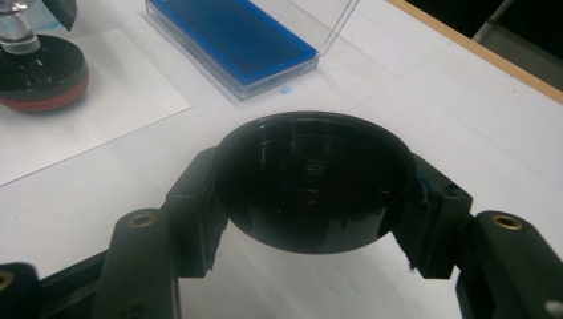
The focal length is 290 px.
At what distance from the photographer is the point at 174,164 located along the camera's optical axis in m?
0.171

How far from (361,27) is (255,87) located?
0.194 m

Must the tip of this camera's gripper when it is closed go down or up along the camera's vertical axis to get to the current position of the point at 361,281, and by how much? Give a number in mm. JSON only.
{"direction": "down", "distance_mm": 58}

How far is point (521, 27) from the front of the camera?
1.258 m

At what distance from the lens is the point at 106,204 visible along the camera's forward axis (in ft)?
0.486

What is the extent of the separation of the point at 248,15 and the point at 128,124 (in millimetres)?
154

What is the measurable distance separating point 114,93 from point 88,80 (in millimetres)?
20

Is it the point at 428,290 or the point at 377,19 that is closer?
the point at 428,290

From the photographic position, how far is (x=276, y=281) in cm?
14.3

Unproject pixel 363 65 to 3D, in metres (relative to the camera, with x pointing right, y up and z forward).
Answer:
(0.081, 0.092, 0.284)

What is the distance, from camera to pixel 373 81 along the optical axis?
0.271m

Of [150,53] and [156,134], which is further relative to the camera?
[150,53]

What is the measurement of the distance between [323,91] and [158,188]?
0.504ft

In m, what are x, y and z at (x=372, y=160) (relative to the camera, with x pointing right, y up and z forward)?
(0.032, 0.000, 0.101)

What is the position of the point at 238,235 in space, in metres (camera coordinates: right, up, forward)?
(-0.023, -0.041, 0.153)

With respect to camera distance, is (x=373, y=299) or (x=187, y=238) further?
(x=373, y=299)

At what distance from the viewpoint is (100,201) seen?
0.148m

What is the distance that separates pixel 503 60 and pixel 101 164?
1.678 feet

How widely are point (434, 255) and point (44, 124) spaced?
20.8 centimetres

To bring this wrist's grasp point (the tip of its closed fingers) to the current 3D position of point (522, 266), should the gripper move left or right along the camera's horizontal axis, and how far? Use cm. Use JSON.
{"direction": "right", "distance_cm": 3.5}

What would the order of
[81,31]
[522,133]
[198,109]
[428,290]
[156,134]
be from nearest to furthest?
[428,290] → [156,134] → [198,109] → [81,31] → [522,133]

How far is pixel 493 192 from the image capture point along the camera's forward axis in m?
0.215

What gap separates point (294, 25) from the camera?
30.4 cm

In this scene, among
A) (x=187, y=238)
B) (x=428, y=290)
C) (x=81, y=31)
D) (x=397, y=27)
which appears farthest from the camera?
(x=397, y=27)

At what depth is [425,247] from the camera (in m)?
0.076

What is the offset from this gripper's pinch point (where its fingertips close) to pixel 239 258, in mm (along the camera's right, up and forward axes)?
(-30, -44, 33)

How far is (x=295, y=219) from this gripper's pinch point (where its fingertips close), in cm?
4.6
